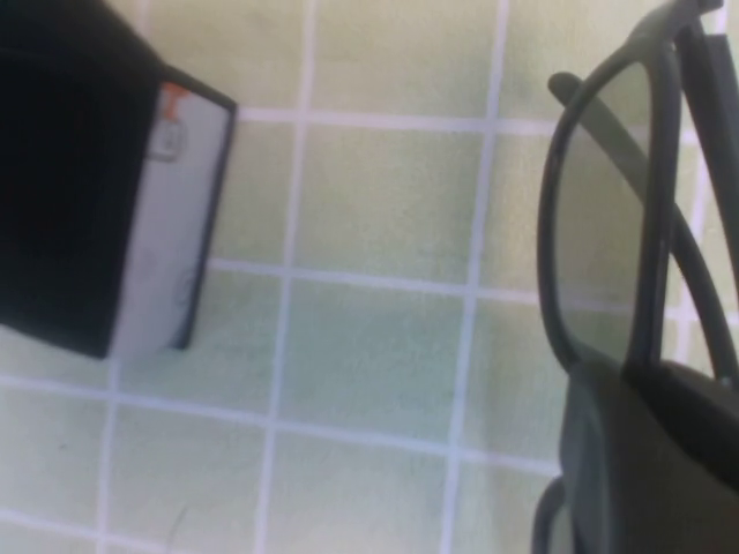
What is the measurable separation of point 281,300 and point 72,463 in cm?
7.7

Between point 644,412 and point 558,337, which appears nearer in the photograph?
point 644,412

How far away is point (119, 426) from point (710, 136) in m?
0.164

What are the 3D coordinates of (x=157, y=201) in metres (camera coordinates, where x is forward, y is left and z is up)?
(0.160, 0.048, 0.021)

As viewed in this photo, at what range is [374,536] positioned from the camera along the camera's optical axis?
0.178 m

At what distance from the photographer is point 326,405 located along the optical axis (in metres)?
0.180

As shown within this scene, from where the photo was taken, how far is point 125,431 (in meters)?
0.193

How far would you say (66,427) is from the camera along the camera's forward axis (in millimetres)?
198

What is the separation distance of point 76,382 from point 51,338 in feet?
0.131

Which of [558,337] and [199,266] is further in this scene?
[199,266]

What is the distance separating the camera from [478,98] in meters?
0.165

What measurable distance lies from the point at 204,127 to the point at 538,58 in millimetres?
81

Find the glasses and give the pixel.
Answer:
(647,231)

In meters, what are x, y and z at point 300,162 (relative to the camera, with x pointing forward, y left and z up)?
(0.179, 0.017, 0.033)

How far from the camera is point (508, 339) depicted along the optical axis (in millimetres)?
165

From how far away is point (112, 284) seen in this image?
15.3 centimetres

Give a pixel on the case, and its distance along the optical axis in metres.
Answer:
[69,173], 0.152 metres

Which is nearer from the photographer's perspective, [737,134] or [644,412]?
[644,412]

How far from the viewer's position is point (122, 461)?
0.194m
